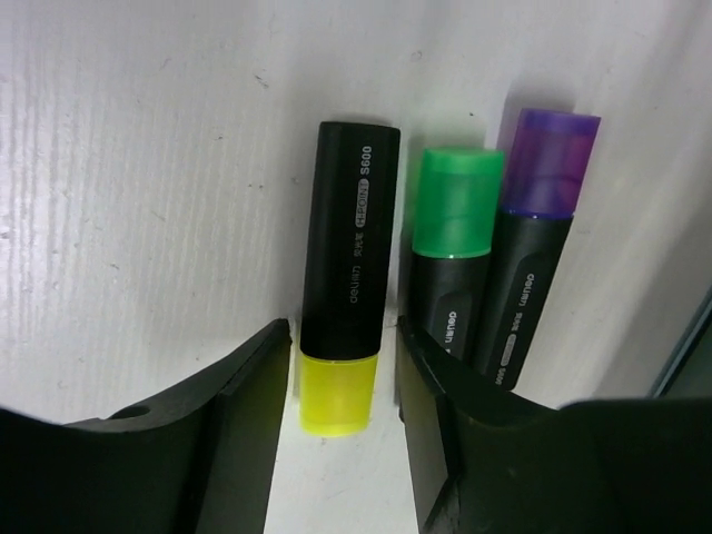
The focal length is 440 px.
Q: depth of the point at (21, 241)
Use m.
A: approximately 0.121 m
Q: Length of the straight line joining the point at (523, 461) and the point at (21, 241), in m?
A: approximately 0.138 m
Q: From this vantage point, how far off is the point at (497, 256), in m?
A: approximately 0.147 m
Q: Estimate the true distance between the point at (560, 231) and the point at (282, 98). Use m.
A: approximately 0.096 m
